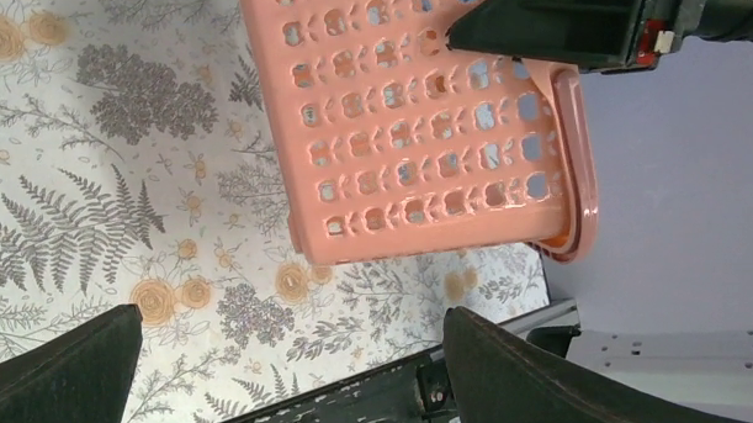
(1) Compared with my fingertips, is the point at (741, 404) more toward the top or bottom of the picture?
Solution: Bottom.
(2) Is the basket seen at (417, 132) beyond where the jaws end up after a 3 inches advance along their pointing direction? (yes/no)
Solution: Yes.
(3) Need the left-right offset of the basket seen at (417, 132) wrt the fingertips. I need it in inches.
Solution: Right 2.6 inches.
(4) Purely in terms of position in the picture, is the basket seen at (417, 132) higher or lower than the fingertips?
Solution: Higher.
